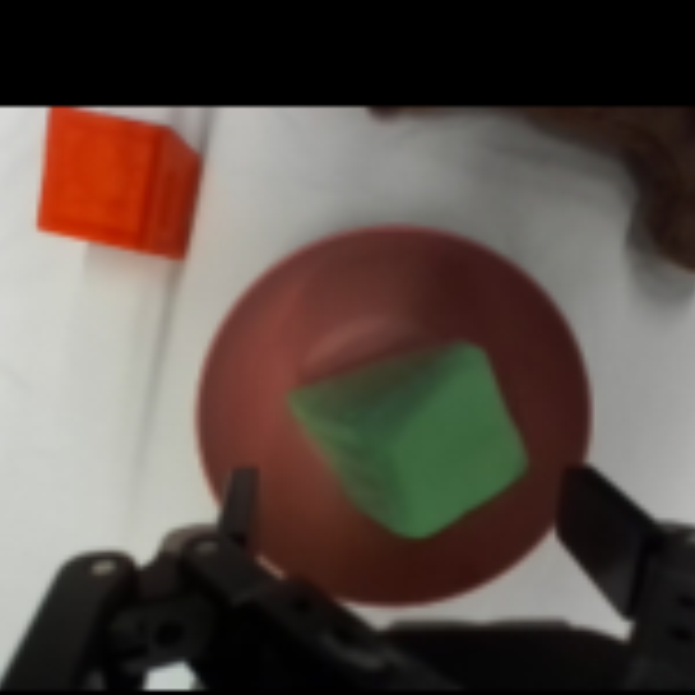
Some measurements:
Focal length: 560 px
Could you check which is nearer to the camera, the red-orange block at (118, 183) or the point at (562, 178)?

The red-orange block at (118, 183) is in front.

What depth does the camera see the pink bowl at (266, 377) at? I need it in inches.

Around 11.5 in.

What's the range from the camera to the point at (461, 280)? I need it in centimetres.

About 27.5 cm from the camera.

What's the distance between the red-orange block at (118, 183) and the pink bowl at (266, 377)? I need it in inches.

They're about 4.5 in apart.

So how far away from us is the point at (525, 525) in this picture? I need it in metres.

Approximately 0.264 m.

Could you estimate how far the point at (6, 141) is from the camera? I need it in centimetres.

Approximately 30.5 cm.

